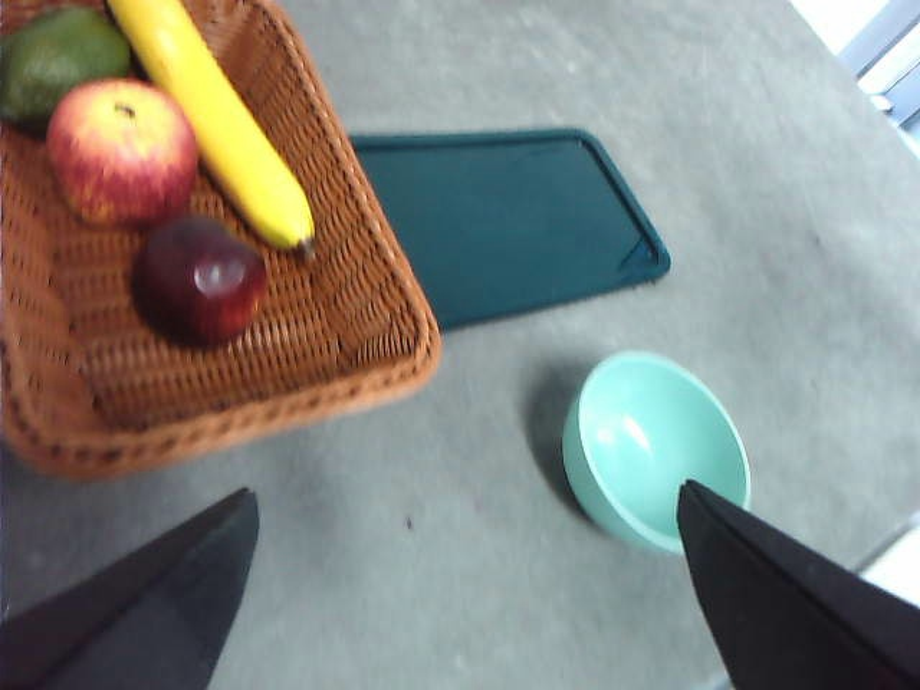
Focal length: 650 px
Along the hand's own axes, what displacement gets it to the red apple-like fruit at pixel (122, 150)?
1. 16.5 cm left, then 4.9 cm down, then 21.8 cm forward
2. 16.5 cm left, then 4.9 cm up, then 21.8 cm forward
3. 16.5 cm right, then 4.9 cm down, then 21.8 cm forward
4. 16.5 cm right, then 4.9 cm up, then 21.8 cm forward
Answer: 2
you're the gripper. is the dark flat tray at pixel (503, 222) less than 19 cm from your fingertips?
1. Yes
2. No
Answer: 2
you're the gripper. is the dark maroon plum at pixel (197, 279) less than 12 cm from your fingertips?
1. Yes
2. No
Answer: 2
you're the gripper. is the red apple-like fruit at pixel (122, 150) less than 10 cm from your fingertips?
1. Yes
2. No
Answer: 2
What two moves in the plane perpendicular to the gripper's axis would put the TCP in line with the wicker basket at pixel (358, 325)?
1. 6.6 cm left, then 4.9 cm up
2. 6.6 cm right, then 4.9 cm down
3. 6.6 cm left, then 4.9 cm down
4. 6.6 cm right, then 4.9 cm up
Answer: 3
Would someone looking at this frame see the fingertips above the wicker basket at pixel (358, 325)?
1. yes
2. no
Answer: 2
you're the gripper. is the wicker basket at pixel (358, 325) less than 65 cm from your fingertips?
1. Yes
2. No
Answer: 1
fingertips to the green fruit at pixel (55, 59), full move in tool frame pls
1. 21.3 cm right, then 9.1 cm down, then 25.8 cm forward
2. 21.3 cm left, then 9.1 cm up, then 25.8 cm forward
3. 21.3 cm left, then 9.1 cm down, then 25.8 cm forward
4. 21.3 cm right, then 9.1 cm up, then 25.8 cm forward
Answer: 2
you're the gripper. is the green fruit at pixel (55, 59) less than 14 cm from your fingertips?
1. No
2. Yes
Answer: 1
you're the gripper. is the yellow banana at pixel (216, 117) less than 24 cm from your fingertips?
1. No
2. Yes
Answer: 1
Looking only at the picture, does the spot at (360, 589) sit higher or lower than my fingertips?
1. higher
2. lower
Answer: 2
